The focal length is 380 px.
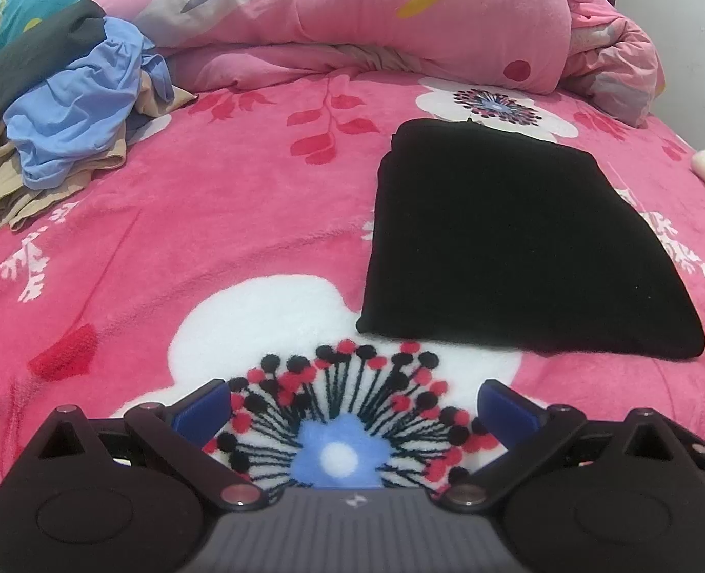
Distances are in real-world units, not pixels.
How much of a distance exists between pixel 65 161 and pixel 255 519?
44.1cm

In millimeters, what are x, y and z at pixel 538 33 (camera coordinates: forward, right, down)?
(446, 280, -389)

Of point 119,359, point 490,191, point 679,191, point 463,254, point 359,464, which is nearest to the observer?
point 359,464

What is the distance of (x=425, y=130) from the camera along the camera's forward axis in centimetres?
37.3

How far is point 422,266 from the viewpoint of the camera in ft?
0.765

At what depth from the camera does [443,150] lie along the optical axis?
1.122ft

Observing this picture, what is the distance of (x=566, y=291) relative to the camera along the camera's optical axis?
8.49 inches

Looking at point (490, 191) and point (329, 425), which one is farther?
point (490, 191)

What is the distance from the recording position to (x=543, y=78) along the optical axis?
515 mm

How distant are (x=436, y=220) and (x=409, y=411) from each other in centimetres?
14.6

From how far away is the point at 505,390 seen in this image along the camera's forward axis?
12.4cm

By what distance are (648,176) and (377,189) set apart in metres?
0.376

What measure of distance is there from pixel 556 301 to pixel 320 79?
497 mm

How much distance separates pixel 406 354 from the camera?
0.191m

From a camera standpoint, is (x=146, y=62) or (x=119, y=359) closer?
(x=119, y=359)

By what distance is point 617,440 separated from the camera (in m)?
0.070

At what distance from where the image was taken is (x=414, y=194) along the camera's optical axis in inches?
11.48

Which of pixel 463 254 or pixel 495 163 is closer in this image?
pixel 463 254

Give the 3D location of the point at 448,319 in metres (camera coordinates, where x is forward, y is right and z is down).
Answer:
(0.203, 0.052, 0.017)

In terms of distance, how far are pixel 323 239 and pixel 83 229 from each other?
221mm

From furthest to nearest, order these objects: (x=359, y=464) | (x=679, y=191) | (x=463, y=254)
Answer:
(x=679, y=191)
(x=463, y=254)
(x=359, y=464)

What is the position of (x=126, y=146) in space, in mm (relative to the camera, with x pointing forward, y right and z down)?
(424, -296, -187)

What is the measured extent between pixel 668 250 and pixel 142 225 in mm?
463
